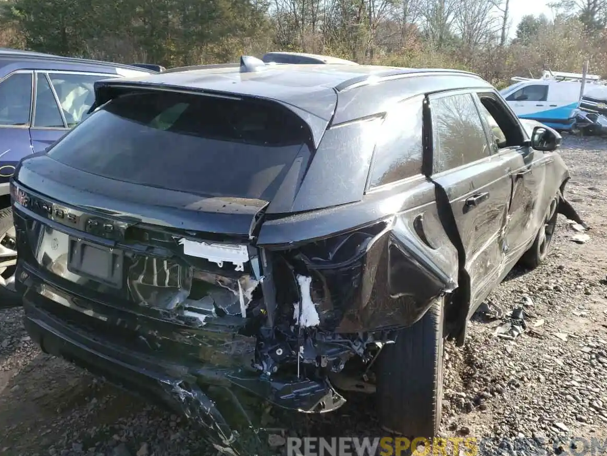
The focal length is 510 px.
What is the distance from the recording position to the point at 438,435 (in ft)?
8.83

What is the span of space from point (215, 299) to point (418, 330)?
3.18ft

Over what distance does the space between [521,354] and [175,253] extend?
8.52 ft

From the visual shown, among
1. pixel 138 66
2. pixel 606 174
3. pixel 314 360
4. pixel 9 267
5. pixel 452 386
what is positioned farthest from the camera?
pixel 606 174

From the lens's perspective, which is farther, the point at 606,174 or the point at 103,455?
the point at 606,174

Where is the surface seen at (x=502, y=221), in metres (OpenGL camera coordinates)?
(1.29, 0.04, -3.36)

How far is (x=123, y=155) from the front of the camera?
2.28 meters

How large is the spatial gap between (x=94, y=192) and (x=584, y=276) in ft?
14.8

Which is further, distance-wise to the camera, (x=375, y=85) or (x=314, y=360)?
(x=375, y=85)

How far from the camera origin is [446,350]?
3.42m

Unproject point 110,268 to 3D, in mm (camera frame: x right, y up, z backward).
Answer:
(-784, -166, -2082)

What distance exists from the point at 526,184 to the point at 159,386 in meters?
2.99

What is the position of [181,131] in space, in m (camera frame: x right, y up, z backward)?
(-0.54, 0.43, -2.26)

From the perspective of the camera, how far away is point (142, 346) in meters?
2.08

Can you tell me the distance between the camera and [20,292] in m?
2.56

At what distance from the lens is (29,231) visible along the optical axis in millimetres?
2410

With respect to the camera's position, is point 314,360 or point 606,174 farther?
point 606,174

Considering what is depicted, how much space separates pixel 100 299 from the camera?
215cm

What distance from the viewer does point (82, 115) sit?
4325 millimetres

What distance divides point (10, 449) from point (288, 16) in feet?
87.9

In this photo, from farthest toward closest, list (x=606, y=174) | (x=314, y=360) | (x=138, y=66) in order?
(x=606, y=174)
(x=138, y=66)
(x=314, y=360)

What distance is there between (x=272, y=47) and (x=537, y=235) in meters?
21.1

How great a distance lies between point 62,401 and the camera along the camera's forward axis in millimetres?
2774
